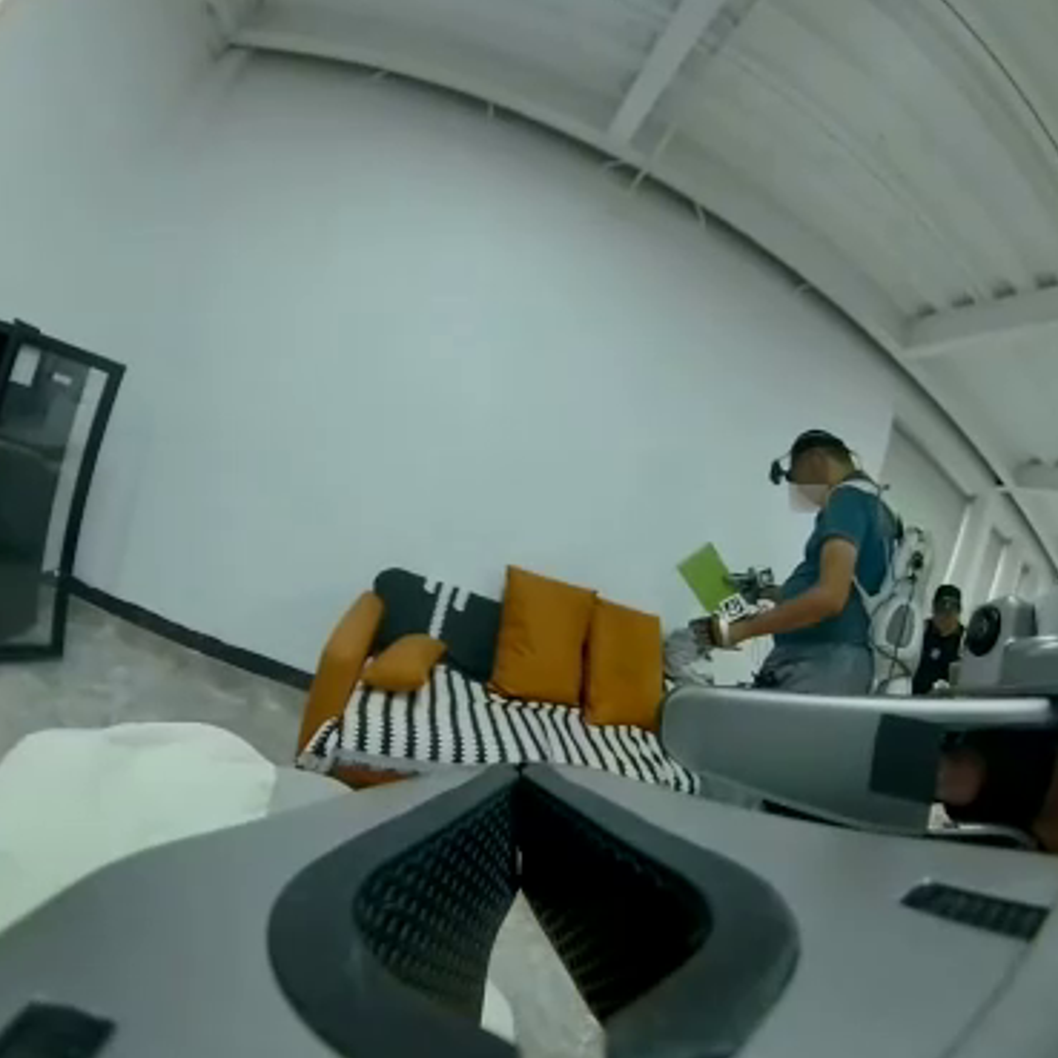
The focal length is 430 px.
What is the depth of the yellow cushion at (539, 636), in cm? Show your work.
Real size ≈ 32.0 cm
Edge pixels: (500, 630), (583, 643)
Size in the image = √((583 - 500)² + (643 - 630)²) = 84 px
Depth = focal length · real size / size in the image = 430 · 32.0 / 84 = 163.8 cm
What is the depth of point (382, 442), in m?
1.617
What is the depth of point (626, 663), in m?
1.669
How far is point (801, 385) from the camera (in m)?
1.911
